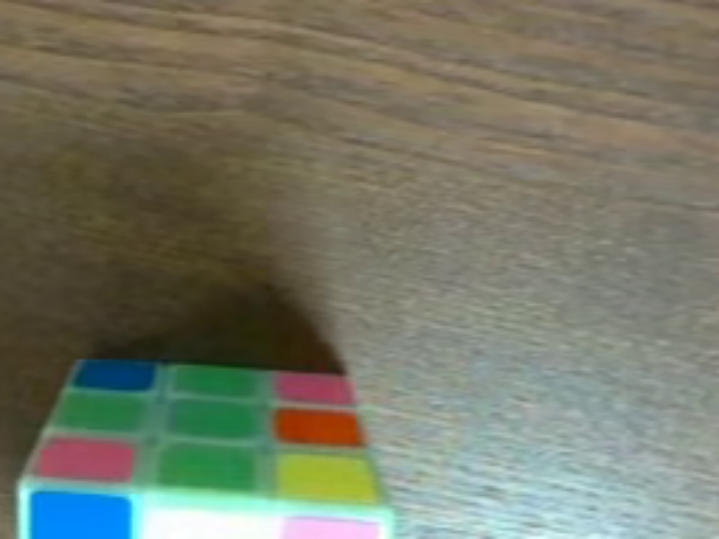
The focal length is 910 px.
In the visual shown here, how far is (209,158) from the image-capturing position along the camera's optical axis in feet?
0.571

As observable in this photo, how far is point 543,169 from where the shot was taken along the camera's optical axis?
0.183 metres

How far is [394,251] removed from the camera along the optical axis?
18.3 centimetres

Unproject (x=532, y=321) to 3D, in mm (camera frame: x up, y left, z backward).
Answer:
(-11, -33, -191)

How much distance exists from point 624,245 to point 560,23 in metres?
0.044

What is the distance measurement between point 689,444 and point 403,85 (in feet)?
0.311

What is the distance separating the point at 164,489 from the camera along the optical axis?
13.0 cm

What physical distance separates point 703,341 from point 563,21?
0.069 m

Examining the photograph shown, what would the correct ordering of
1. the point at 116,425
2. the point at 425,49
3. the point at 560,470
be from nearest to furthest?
1. the point at 116,425
2. the point at 425,49
3. the point at 560,470

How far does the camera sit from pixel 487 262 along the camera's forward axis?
186 millimetres

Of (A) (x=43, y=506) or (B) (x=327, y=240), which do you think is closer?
(A) (x=43, y=506)

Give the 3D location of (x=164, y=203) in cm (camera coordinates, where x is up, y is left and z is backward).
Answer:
(1.3, 3.8, -17.5)

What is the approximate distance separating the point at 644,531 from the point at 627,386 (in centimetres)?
3.4

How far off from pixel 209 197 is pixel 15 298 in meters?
0.045

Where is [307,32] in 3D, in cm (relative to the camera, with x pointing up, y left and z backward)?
(4.3, 1.0, -17.1)

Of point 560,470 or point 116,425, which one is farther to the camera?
point 560,470

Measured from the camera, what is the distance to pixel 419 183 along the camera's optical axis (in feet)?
0.593

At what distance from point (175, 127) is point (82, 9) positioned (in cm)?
2.7

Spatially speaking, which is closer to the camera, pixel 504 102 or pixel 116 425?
pixel 116 425

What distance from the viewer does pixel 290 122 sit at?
175 mm

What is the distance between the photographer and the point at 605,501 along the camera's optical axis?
203 millimetres

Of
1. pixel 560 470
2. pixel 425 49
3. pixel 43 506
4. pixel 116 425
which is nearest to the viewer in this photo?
pixel 43 506

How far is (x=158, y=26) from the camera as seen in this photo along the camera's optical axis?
0.167 m
